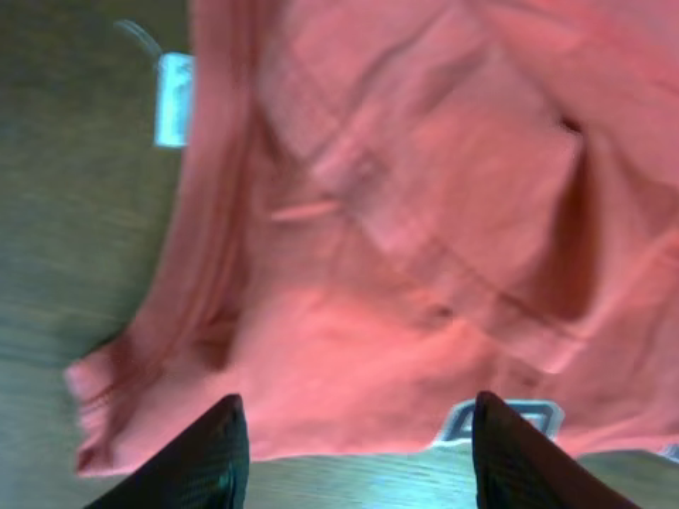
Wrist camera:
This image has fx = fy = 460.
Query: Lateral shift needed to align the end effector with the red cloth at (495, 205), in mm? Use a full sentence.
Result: The left/right displacement of the red cloth at (495, 205) relative to the tool tip is 58 millimeters to the right.
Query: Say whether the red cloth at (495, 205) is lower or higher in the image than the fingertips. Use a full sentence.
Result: The red cloth at (495, 205) is higher in the image.
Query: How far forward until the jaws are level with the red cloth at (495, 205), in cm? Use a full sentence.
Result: To be level with the red cloth at (495, 205), the gripper must still advance 11.9 centimeters.
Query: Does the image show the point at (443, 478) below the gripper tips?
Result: Yes.
